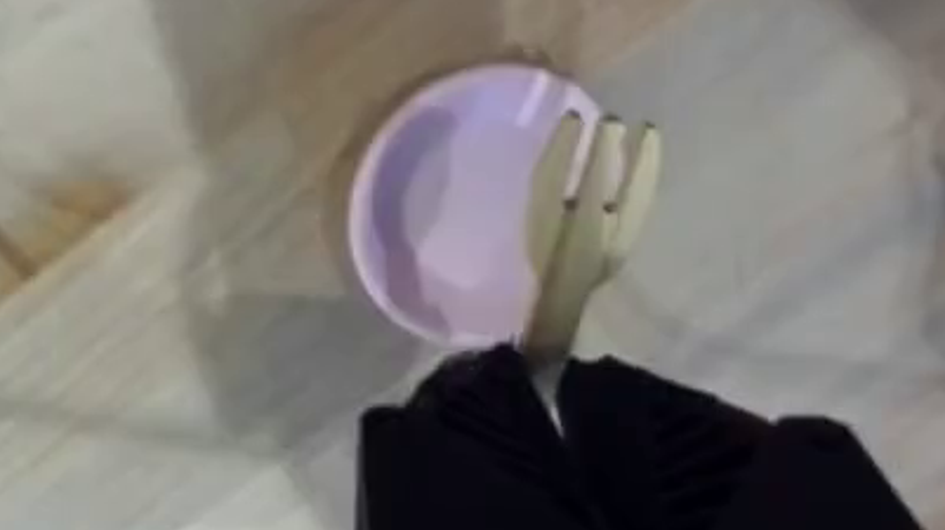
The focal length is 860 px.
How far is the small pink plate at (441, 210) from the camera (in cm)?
23.6
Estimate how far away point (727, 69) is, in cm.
24.3
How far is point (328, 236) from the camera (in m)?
0.242
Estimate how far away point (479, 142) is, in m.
0.233
